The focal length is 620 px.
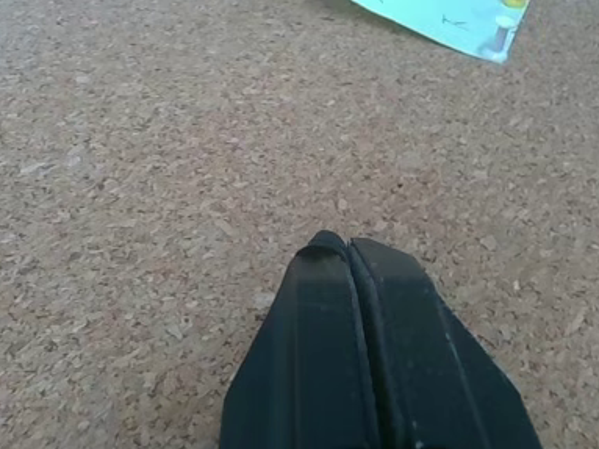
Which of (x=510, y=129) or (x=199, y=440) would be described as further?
(x=510, y=129)

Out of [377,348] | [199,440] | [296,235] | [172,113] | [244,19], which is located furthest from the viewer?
[244,19]

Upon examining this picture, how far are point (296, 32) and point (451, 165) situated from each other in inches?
2.75

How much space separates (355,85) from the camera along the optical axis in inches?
6.54

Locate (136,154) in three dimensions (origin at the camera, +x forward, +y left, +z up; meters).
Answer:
(0.139, 0.037, 0.016)

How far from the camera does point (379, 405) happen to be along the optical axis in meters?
0.063

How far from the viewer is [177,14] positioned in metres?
0.187

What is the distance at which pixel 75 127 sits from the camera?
0.472ft

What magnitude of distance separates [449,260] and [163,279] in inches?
2.18

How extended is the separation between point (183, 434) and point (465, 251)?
0.213 feet

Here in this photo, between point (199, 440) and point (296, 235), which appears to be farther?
point (296, 235)

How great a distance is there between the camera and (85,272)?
11.3cm

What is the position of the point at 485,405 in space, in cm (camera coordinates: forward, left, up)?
(6.5, -1.9, -1.9)

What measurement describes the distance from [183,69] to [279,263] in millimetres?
73

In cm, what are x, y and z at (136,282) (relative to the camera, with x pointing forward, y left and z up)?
(11.3, 3.0, -1.1)

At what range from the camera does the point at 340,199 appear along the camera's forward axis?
0.133 meters

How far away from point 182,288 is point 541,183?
0.085m

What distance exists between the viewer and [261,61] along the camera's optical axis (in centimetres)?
17.1

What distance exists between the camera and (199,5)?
193 mm

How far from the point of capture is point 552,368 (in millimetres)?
106

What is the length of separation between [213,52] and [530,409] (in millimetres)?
123

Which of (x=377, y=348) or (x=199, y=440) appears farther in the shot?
(x=199, y=440)

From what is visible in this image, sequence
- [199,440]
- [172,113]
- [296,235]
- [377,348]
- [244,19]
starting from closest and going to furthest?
[377,348] < [199,440] < [296,235] < [172,113] < [244,19]
